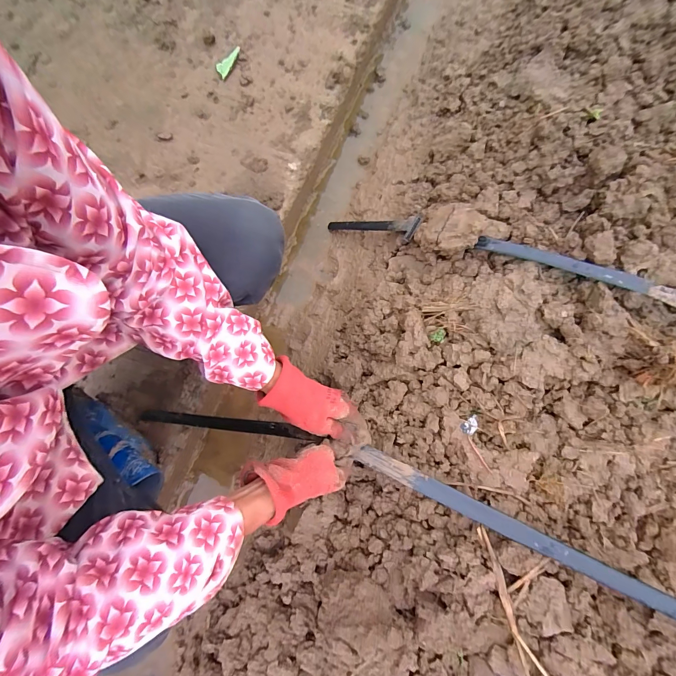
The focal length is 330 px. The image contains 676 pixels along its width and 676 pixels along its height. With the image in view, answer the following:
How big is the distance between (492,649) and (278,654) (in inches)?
11.24

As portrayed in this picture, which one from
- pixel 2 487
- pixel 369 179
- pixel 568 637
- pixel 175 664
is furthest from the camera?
pixel 369 179

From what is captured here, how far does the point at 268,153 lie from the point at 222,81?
0.25 metres

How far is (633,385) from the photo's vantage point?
0.48 metres

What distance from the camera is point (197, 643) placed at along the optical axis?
570 millimetres

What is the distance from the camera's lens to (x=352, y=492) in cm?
52.0

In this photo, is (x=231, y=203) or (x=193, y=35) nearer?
(x=231, y=203)

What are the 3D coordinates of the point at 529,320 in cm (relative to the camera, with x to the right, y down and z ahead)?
(28.5, -2.6, 49.7)

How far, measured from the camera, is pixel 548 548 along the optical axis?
402 mm

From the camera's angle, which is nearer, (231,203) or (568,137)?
(231,203)

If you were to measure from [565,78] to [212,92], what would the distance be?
0.75 metres

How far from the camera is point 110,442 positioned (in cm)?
44.6

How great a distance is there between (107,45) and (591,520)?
142.0cm

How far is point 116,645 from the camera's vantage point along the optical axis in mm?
265

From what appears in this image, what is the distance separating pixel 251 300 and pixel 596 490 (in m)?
0.53

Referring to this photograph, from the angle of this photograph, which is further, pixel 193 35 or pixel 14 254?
pixel 193 35

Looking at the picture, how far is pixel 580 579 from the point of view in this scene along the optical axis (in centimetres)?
43.7

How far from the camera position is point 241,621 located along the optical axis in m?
0.49

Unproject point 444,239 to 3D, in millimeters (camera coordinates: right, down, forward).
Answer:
(169, -156, 529)

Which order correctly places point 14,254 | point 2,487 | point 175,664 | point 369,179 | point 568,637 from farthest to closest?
1. point 369,179
2. point 175,664
3. point 568,637
4. point 2,487
5. point 14,254

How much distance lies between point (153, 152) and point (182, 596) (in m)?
0.87

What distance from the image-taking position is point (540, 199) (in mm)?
595

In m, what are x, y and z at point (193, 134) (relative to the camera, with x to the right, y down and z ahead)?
(-0.333, -0.467, 0.769)
